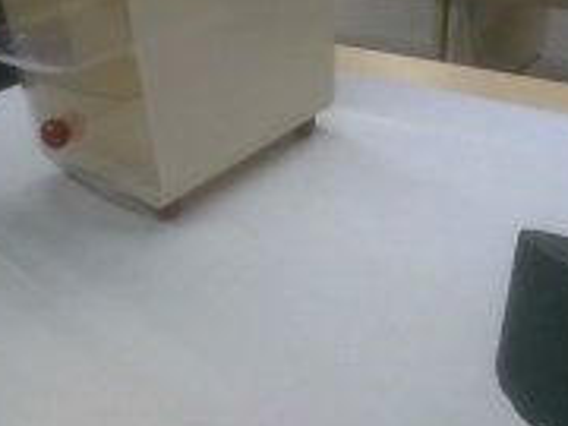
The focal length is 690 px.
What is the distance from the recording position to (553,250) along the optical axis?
0.10 m

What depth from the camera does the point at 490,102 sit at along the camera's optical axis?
0.50 metres

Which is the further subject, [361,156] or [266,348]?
[361,156]

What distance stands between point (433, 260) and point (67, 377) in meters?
0.18

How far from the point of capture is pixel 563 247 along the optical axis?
0.10 metres

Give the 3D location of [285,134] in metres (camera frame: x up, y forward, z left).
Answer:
(0.050, 0.438, 0.001)

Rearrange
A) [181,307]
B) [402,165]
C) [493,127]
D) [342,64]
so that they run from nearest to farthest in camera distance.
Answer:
[181,307] → [402,165] → [493,127] → [342,64]

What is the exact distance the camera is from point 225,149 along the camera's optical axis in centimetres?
39.7

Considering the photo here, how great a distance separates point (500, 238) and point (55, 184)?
267 mm

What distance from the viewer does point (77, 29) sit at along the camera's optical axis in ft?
0.99

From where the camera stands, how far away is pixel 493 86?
0.57 m

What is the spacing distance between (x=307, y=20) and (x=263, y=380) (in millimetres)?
226

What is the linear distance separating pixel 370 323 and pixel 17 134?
1.075ft

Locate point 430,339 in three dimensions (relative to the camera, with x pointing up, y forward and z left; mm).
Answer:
(-53, 304, -60)

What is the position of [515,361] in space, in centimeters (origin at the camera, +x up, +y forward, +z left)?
(-2.0, 10.1, -3.1)

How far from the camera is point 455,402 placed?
10.84 inches

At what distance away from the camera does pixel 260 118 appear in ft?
1.35

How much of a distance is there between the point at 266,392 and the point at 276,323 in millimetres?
42

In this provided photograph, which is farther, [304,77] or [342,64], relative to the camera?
[342,64]

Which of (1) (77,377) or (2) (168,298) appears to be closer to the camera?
(1) (77,377)

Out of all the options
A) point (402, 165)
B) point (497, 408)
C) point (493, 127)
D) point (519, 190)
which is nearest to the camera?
point (497, 408)

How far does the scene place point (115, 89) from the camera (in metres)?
0.34

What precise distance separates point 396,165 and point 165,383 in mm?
212
